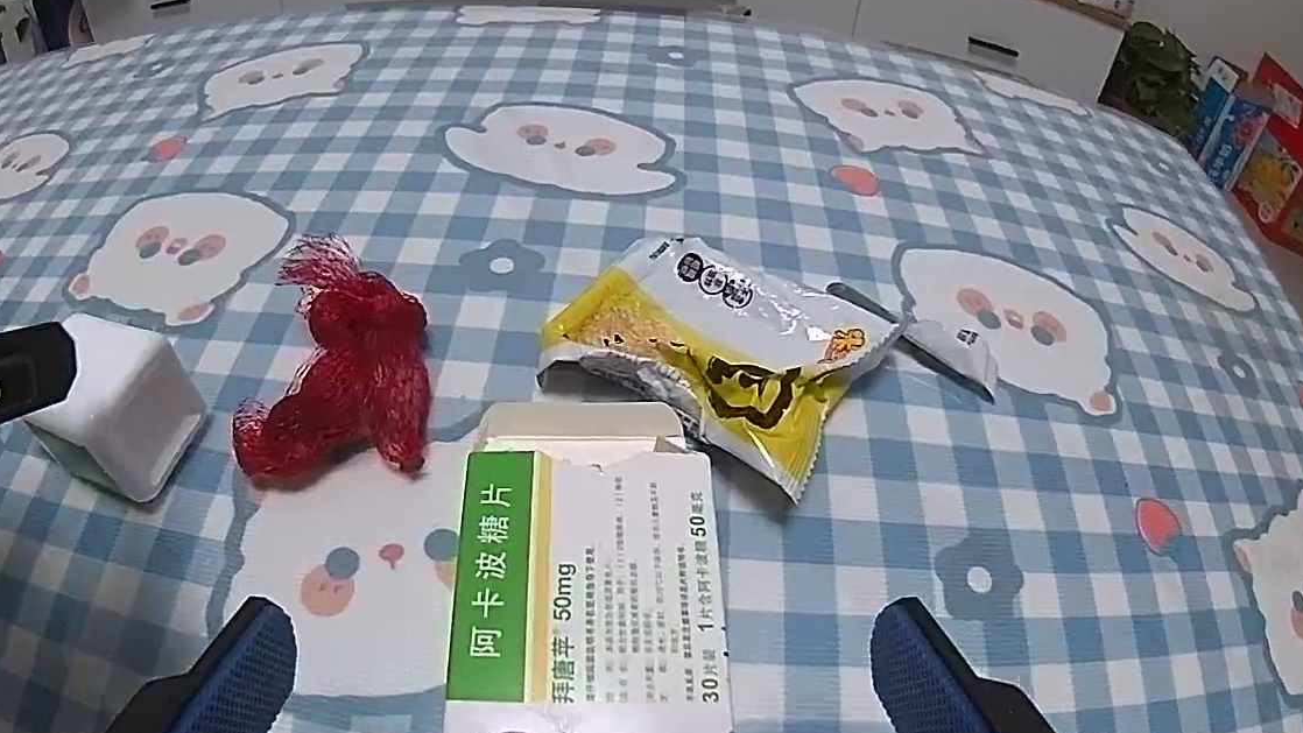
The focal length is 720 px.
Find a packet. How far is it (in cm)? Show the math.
Position in the image: (756, 358)
Opposite edges: (593, 283), (833, 405)
Apparent size = sqrt((833 - 593)^2 + (405 - 283)^2) = 269 px
Actual size: about 8.4 cm
Distance from the camera = focal length * actual size / apparent size = 720 * 8.4 / 269 = 22.5 cm
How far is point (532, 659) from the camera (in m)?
0.14
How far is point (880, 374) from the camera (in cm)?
22.6
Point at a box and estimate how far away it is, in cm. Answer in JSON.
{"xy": [587, 716], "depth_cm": 13.8}
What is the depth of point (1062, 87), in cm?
112.6
